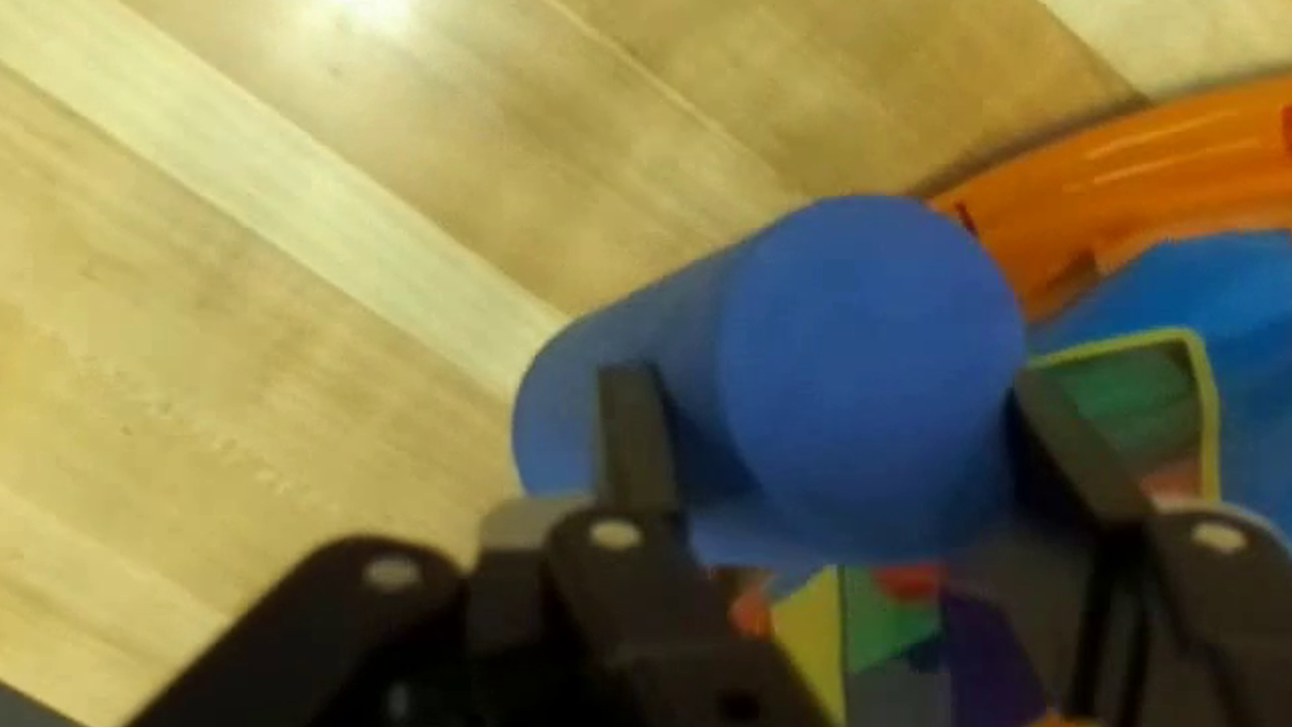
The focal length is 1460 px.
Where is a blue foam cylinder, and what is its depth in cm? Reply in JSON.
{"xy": [829, 340], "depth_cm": 15.2}
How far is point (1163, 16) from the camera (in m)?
0.240
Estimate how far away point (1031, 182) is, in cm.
24.8
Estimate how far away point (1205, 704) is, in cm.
10.2
